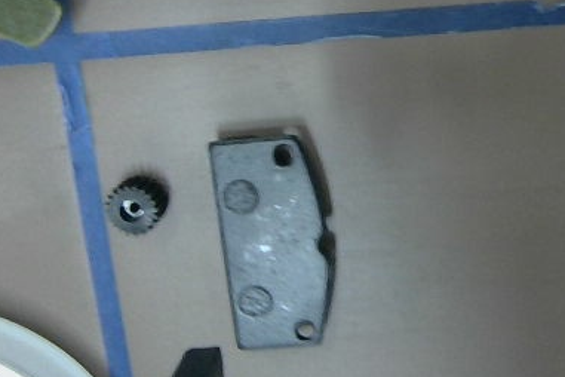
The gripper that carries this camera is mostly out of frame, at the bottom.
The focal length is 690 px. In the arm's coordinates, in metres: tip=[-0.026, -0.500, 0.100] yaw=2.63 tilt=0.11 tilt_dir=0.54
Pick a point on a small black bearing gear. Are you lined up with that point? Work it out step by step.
Small black bearing gear: at (138, 199)
Where the gripper would land: (423, 200)
Error right in the image ≈ -0.109 m
Error up in the image ≈ 0.005 m
Image right, in the arm's axes = (cos(yaw), sin(yaw)) = (cos(2.63), sin(2.63)) = (-0.872, 0.490)
Image up, in the arm's axes = (-sin(yaw), cos(yaw)) = (-0.490, -0.872)
Move = error right * image right + error up * image up = -0.109 * (-0.872, 0.490) + 0.005 * (-0.490, -0.872) = (0.093, -0.058) m
Goal = tip + move = (-0.026, -0.500) + (0.093, -0.058) = (0.067, -0.558) m
Distance to move = sqrt(0.093^2 + (-0.058)^2) = 0.110 m
Lined up (within 0.02 m)? 0.110 >= 0.02, so no
